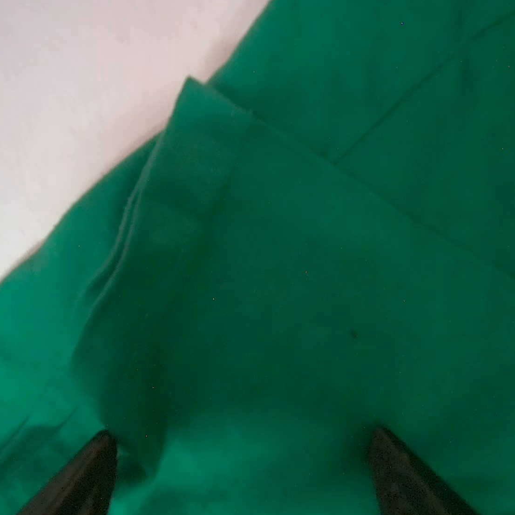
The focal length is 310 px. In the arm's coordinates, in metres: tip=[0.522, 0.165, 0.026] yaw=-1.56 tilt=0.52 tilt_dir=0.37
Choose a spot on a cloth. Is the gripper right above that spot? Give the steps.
Cloth: pixel (398, 237)
Spot straight below the gripper: (240, 435)
Error right in the image ≈ 0.049 m
Error up in the image ≈ 0.059 m
Image right, in the arm's axes = (cos(yaw), sin(yaw)) = (cos(-1.56), sin(-1.56)) = (0.011, -1.000)
Image up, in the arm's axes = (-sin(yaw), cos(yaw)) = (1.000, 0.011)
Move = error right × image right + error up × image up = 0.049 × (0.011, -1.000) + 0.059 × (1.000, 0.011) = (0.060, -0.048) m
Target = tip + move = (0.522, 0.165) + (0.060, -0.048) = (0.582, 0.117) m
Distance to move = √(0.060² + (-0.048)²) = 0.077 m
Lined up (within 0.02 m)? 0.077 ≥ 0.02, so no
